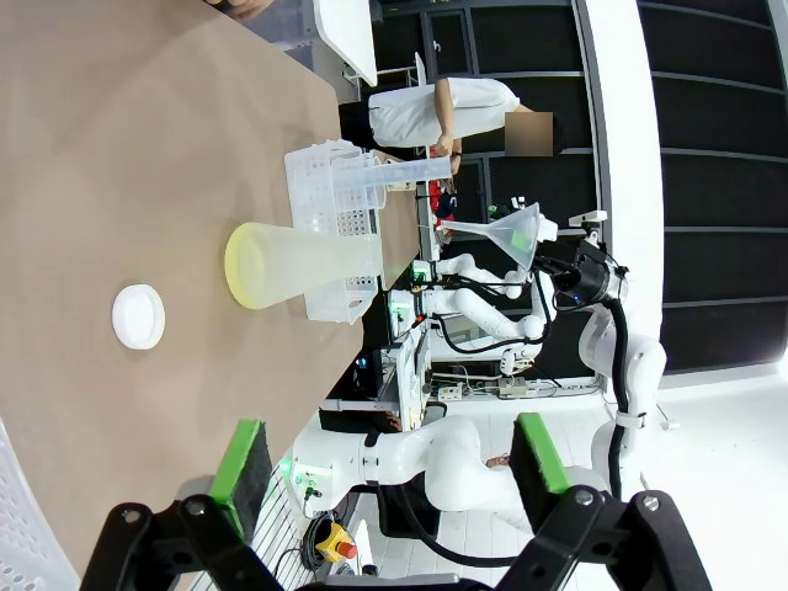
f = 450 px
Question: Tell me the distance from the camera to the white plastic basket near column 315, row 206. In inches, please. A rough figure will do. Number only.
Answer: 26

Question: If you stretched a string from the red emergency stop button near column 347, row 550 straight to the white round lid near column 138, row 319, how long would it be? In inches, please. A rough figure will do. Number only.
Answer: 34

